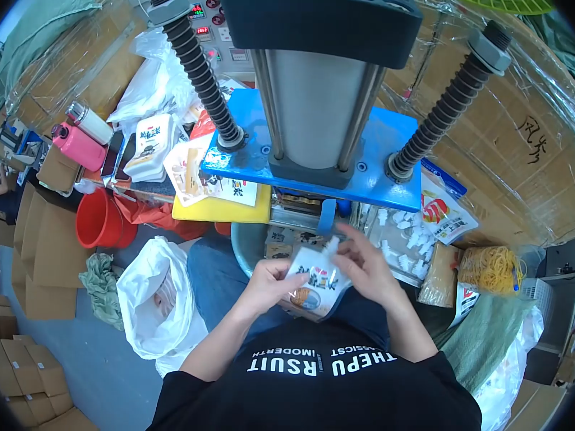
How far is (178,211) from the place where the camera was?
16.94 inches

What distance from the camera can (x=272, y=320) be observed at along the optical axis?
1.489ft

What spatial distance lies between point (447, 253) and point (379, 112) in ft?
1.070

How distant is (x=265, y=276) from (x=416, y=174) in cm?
24.9

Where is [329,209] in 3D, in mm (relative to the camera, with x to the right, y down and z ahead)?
(71, -10, 371)

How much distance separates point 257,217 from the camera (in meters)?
0.418

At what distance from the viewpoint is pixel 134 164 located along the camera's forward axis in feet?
1.404

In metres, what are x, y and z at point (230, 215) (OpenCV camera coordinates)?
(-0.111, 0.001, 0.421)

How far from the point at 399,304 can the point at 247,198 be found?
1.055ft

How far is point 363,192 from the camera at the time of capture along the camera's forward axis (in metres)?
0.204

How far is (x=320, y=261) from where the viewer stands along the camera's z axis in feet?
1.098

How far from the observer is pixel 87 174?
52.4cm

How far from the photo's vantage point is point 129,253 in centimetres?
110.4

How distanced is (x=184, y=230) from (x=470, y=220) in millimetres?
1159

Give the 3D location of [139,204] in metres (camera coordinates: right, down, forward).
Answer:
(-0.607, -0.042, 0.765)

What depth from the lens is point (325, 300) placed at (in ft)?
1.108

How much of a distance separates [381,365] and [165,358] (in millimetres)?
729

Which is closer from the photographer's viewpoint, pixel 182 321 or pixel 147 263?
pixel 182 321
